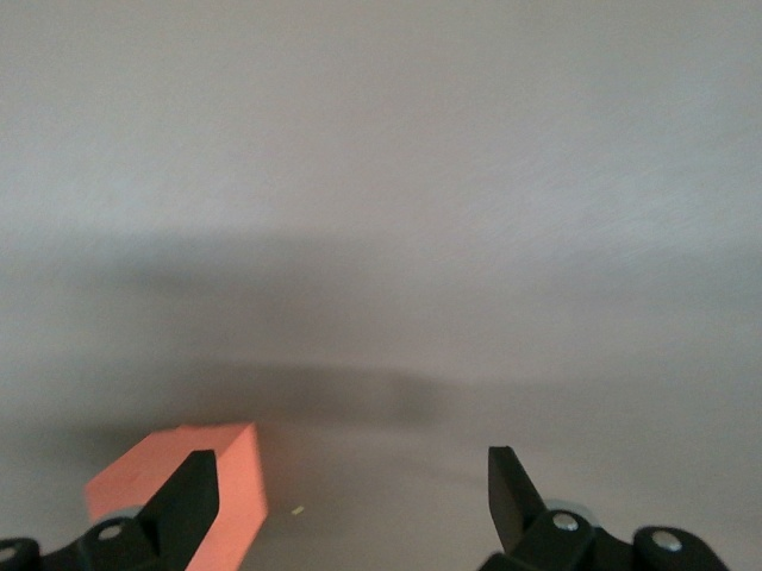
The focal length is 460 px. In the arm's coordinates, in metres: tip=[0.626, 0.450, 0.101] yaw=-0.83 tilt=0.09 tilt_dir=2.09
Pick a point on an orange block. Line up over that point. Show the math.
Orange block: at (148, 481)
Going straight down, the gripper lands at: (378, 374)
Gap right in the picture: about -0.108 m
Gap up in the picture: about -0.038 m
Picture right, in the arm's axes = (cos(yaw), sin(yaw)) = (cos(-0.83), sin(-0.83)) = (0.675, -0.738)
Picture up, in the arm's axes = (-sin(yaw), cos(yaw)) = (0.738, 0.675)
Move = gap right * picture right + gap up * picture up = -0.108 * (0.675, -0.738) + (-0.038) * (0.738, 0.675) = (-0.101, 0.054) m
New position = tip + move = (0.626, 0.450) + (-0.101, 0.054) = (0.525, 0.504) m
Length of the move = sqrt((-0.101)^2 + 0.054^2) = 0.115 m
Lined up already (within 0.02 m)? 0.115 >= 0.02, so no
